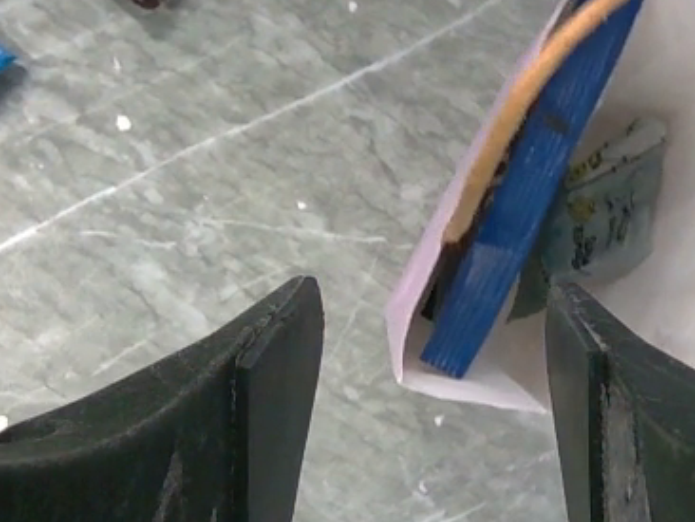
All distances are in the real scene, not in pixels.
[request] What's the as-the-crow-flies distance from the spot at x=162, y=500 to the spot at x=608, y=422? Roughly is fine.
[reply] around 51 millimetres
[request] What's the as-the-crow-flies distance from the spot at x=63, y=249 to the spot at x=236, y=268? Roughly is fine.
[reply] around 84 millimetres
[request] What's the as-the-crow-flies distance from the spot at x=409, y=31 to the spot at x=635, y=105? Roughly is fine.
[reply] around 130 millimetres
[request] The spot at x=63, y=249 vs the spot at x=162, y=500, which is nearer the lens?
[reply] the spot at x=162, y=500
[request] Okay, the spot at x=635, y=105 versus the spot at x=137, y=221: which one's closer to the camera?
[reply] the spot at x=635, y=105
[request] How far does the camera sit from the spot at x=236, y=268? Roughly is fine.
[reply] around 396 millimetres
